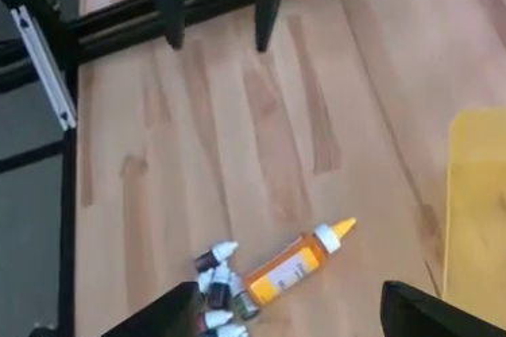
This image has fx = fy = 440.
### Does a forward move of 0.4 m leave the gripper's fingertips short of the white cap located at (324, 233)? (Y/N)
N

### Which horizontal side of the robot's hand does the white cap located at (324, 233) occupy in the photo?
right

